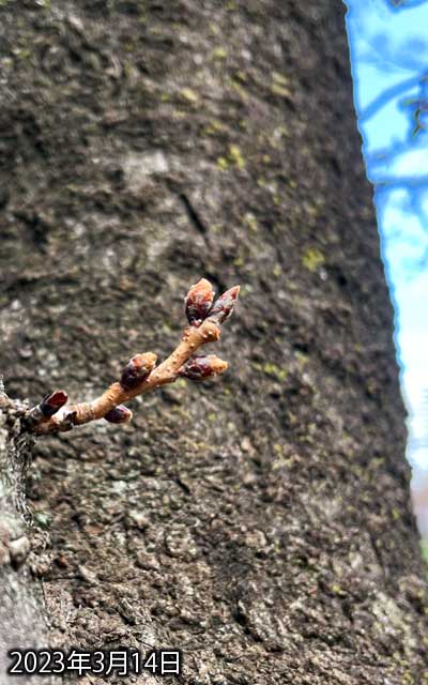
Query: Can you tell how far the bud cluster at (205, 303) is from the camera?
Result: About 7 inches from the camera.
